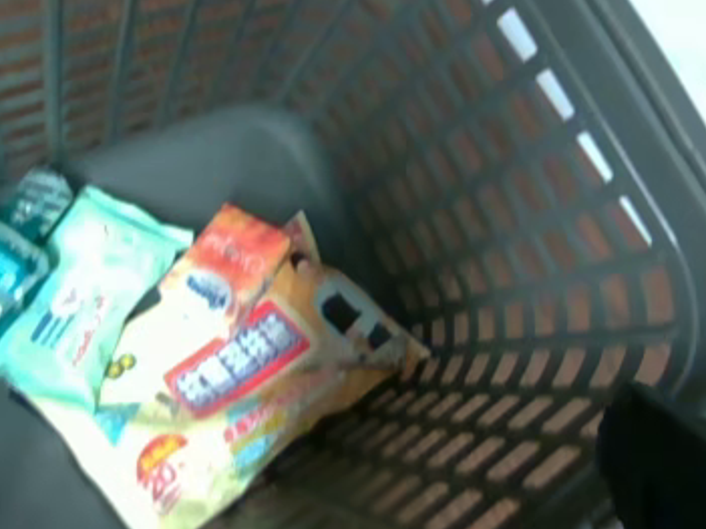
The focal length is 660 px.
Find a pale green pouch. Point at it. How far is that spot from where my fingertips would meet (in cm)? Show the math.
Where the fingertips would meet: at (275, 417), depth ≈ 9.5 cm
Pale green pouch: at (113, 248), depth ≈ 39.8 cm
Forward = object depth − fingertip depth = 39.8 − 9.5 = 30.3 cm
Right of the fingertips ≈ -10.1 cm
Down from the fingertips ≈ 0.4 cm
Total distance = √(forward² + right² + down²) = √(30.3² + (-10.1)² + 0.4²) = 31.9 cm
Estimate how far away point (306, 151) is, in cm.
49.0
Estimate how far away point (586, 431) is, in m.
0.265
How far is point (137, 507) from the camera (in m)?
0.335
